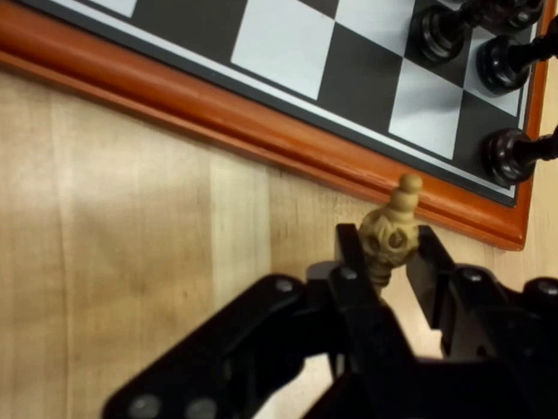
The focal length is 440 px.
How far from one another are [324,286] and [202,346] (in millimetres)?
44

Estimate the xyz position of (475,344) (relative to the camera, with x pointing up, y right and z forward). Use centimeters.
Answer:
(-3.1, 4.6, 9.9)

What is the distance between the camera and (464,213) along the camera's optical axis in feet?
0.716

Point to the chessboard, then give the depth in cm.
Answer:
(276,141), 18.4 cm

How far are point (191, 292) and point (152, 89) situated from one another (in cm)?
8.2

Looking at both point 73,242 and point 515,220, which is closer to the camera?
point 73,242

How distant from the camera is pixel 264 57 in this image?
18.2 cm

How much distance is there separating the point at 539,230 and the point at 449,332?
17.1 cm

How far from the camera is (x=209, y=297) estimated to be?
187 mm

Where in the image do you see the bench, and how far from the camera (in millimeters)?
(14, 244), 165 millimeters

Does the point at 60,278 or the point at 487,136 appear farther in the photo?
the point at 487,136

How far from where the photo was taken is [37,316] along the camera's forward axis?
165 mm

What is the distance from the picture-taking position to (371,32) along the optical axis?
202mm

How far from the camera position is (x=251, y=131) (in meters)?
0.180

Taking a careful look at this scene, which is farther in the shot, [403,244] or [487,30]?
[487,30]

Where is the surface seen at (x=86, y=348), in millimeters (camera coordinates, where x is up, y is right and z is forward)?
(-52, -72, 170)

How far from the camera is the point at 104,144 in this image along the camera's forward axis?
17.8cm

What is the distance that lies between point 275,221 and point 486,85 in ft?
0.437

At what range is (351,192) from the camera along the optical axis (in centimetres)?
20.5
